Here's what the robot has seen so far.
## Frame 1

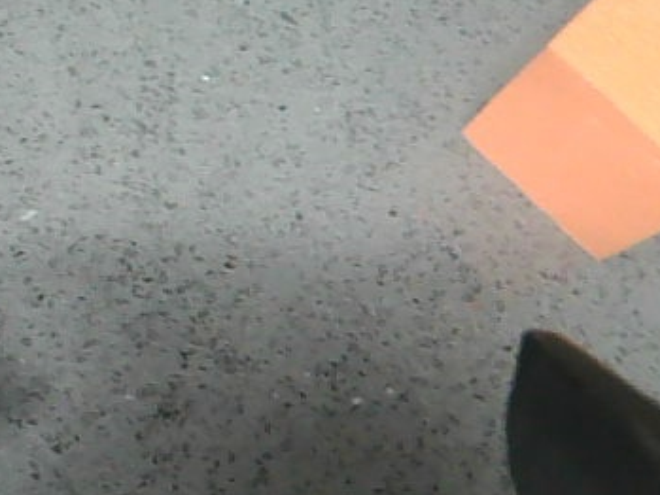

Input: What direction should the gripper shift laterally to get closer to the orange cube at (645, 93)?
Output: right
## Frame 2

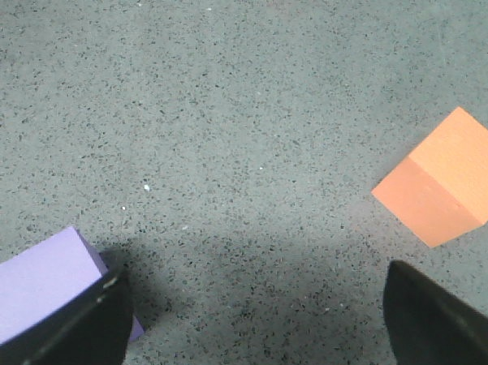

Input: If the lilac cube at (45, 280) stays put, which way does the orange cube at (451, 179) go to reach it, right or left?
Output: left
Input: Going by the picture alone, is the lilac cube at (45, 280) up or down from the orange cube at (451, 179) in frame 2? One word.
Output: down
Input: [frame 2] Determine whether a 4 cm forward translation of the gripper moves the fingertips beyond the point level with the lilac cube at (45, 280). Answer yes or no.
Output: no
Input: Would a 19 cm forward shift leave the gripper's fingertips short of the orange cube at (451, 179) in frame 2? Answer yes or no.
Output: no
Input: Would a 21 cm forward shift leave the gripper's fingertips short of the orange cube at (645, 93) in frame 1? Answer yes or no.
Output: no
